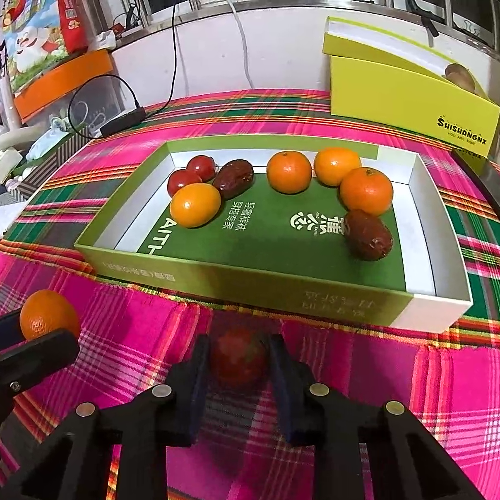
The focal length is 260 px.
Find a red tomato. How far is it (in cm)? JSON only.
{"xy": [239, 355], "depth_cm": 10.8}
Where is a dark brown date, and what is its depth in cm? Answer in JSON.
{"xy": [234, 178], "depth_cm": 19.1}
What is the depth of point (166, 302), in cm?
15.7
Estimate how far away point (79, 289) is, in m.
0.179
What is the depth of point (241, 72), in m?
0.444
